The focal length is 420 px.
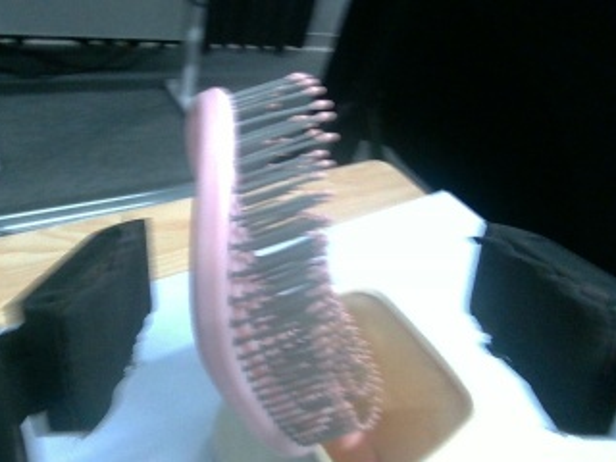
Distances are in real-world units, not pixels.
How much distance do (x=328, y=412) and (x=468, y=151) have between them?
1181 mm

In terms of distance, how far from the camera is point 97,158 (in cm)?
128.6

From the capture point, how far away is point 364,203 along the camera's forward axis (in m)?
0.477

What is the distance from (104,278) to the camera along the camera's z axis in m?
0.069

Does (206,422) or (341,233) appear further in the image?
(341,233)

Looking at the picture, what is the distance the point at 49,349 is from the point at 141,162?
1.401 m

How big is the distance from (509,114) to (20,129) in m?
1.438

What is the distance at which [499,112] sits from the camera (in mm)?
1083

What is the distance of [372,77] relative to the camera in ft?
4.271

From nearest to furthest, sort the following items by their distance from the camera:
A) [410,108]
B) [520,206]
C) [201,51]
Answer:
1. [520,206]
2. [410,108]
3. [201,51]

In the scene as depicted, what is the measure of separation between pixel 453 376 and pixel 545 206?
99.9cm

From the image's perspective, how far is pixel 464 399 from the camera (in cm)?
17.5

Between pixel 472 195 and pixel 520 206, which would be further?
pixel 472 195

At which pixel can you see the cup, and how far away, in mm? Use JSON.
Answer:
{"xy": [403, 384], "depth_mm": 205}

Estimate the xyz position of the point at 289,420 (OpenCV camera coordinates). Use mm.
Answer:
(-5, 51, 111)

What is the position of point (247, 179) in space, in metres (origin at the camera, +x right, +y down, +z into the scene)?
(-0.013, -0.011, 0.087)

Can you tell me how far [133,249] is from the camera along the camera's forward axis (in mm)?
80

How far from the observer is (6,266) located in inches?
11.26

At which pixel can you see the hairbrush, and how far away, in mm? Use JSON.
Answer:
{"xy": [270, 280], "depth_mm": 94}
